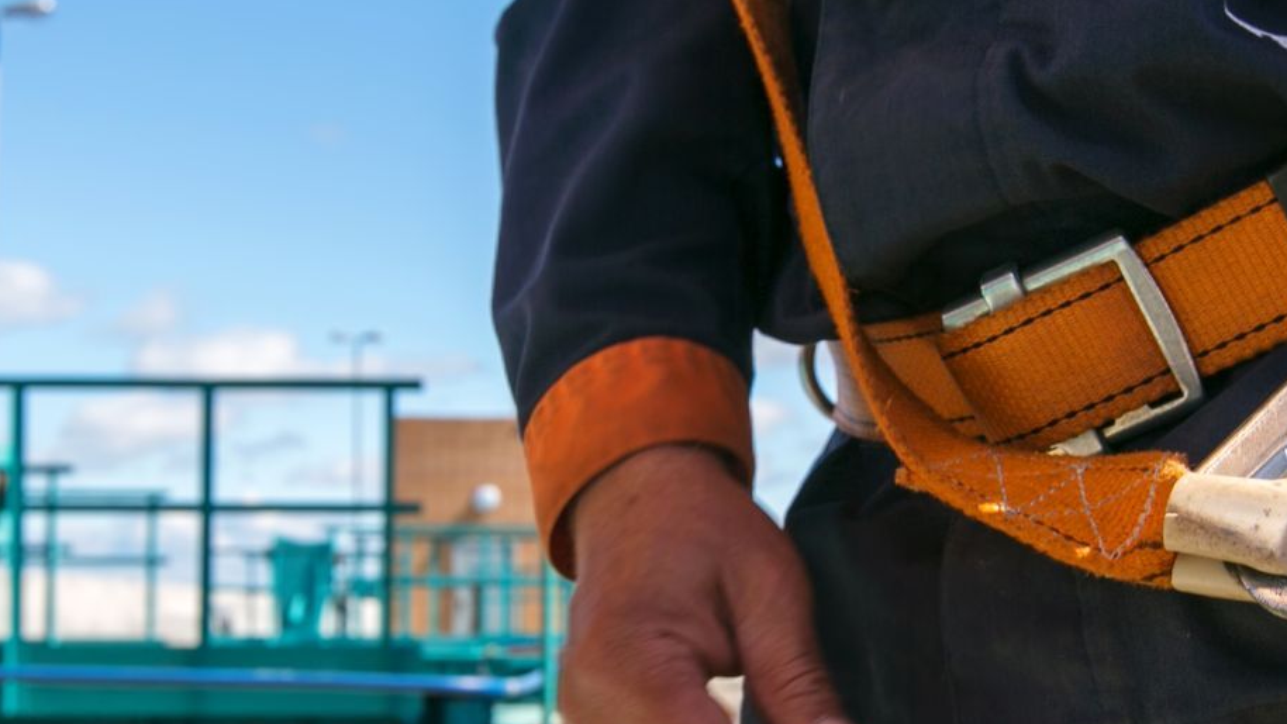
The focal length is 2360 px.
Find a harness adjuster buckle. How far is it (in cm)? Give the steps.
Location: (1148, 310)
Edges: (999, 269), (1200, 404)
Apparent span = sqrt((1200 - 999)^2 + (404 - 269)^2) = 242 px
Actual span: about 8.1 cm
Distance = focal length * actual span / apparent span = 2360 * 8.1 / 242 = 79.0 cm
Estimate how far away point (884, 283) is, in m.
0.870
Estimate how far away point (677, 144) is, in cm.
96.8
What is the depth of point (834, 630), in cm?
91.8
